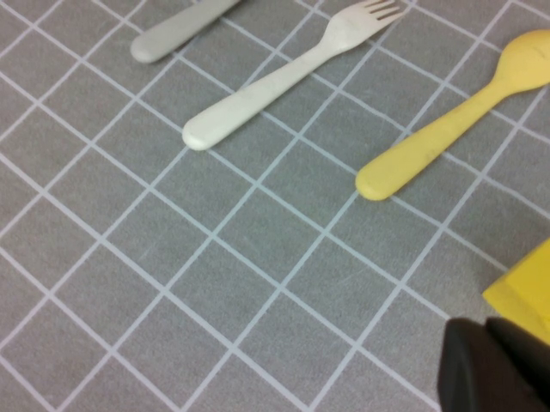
the surface at (283, 31) depth: 33 centimetres
range the surface at (233, 145) to the surface at (39, 120): 12 centimetres
white fork position in the image: (284, 81)
